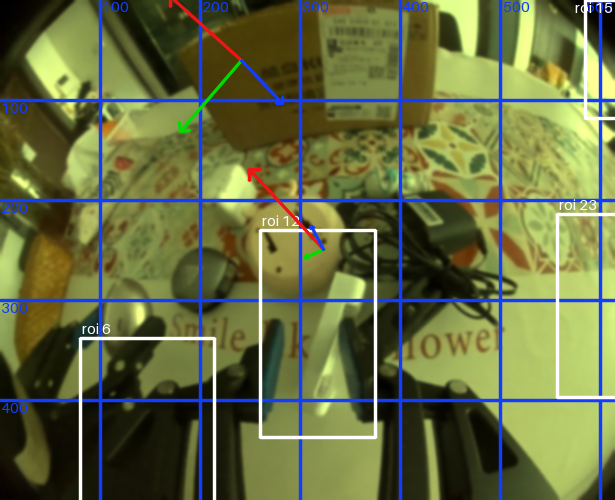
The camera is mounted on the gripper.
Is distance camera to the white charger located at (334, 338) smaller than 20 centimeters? Yes
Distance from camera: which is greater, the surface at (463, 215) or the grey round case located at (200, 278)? grey round case located at (200, 278)
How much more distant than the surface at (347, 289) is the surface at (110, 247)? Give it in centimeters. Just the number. 14.3
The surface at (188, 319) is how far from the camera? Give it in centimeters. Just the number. 18.7
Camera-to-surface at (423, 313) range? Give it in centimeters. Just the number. 10.8
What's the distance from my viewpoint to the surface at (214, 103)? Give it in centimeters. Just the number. 18.7
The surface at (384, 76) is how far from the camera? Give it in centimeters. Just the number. 16.3
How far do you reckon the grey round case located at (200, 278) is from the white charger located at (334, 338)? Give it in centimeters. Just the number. 11.3
